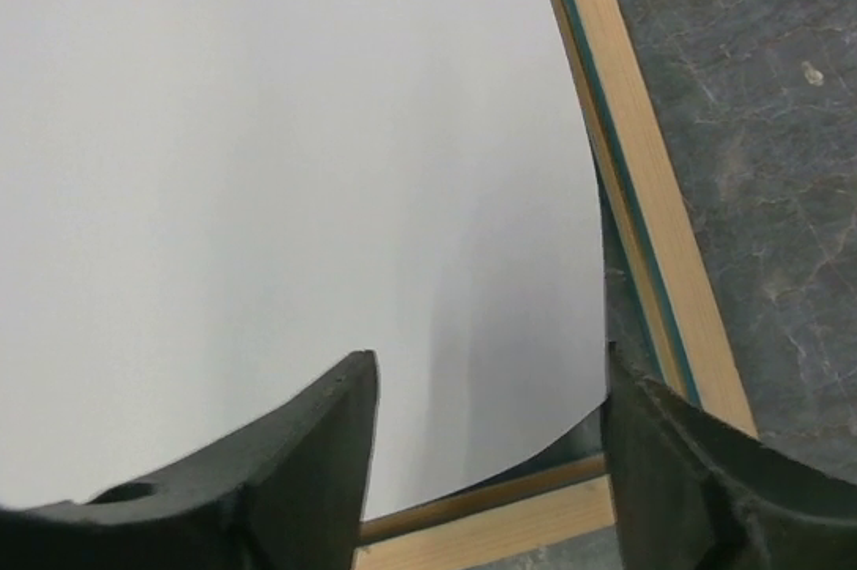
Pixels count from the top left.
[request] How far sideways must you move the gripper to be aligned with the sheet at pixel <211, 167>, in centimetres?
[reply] left: 9.5
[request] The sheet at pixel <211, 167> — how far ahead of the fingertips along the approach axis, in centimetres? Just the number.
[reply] 9.7
